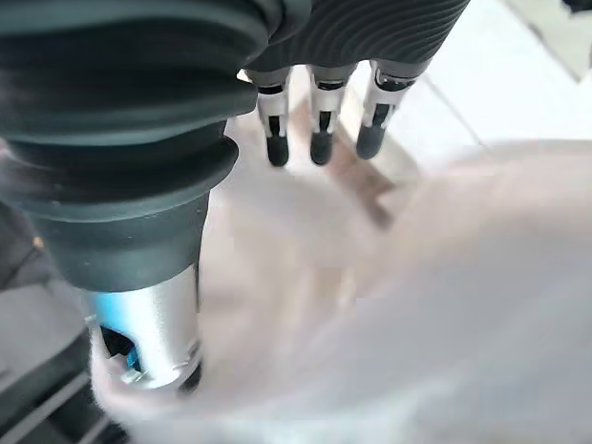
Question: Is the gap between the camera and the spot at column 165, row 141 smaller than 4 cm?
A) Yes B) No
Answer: B) No

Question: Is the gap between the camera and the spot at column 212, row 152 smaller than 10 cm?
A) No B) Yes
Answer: B) Yes

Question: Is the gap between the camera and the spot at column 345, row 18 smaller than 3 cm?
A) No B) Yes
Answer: A) No

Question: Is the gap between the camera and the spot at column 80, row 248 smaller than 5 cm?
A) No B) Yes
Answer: A) No

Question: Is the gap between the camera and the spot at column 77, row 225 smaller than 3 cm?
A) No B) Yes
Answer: A) No

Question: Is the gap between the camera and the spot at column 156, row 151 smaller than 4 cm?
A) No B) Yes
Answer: A) No

